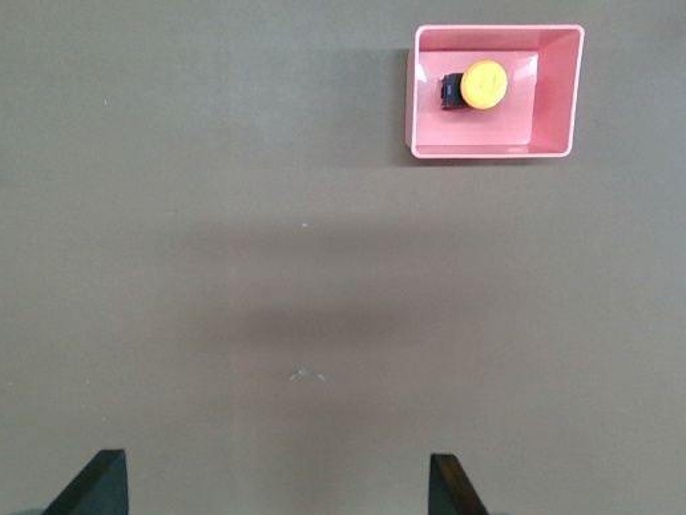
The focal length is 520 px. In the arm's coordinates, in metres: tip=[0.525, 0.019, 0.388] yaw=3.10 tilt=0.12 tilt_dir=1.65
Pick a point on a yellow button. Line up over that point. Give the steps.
Yellow button: at (483, 80)
Where the gripper would land: (297, 248)
Error right in the picture ≈ 0.160 m
Error up in the picture ≈ 0.157 m
Picture right, in the arm's axes = (cos(yaw), sin(yaw)) = (cos(3.10), sin(3.10)) = (-0.999, 0.042)
Picture up, in the arm's axes = (-sin(yaw), cos(yaw)) = (-0.042, -0.999)
Move = error right * picture right + error up * picture up = 0.160 * (-0.999, 0.042) + 0.157 * (-0.042, -0.999) = (-0.166, -0.150) m
New position = tip + move = (0.525, 0.019) + (-0.166, -0.150) = (0.359, -0.131) m
Distance to move = sqrt((-0.166)^2 + (-0.150)^2) = 0.224 m
Lined up to begin with (within 0.02 m)? 0.224 >= 0.02, so no
